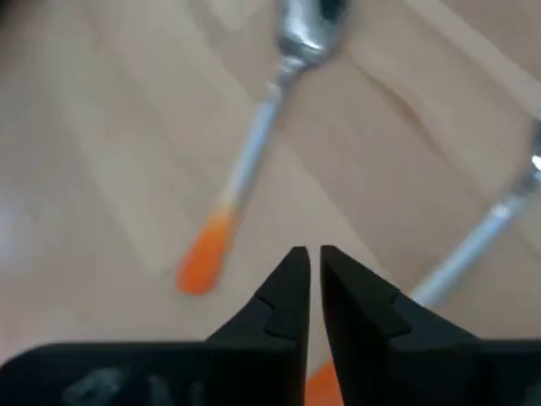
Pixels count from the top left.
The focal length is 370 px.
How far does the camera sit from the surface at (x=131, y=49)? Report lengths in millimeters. 197
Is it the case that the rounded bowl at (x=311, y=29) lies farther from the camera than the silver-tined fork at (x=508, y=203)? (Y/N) Y
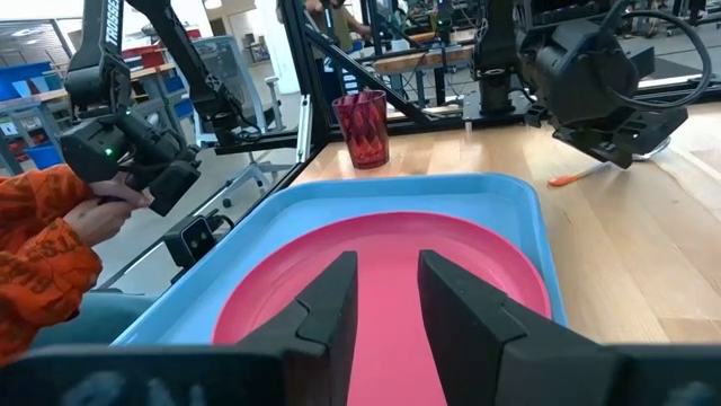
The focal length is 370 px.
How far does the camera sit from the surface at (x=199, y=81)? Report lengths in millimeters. 757
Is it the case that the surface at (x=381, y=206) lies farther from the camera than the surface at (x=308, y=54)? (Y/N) N
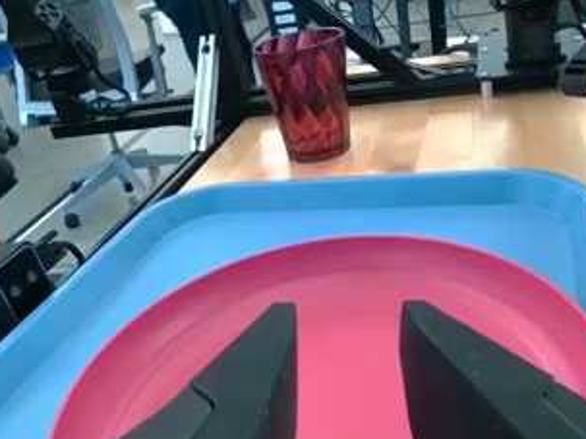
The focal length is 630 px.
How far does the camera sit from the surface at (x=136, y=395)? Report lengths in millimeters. 324
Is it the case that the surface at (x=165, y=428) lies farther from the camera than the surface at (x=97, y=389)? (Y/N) N
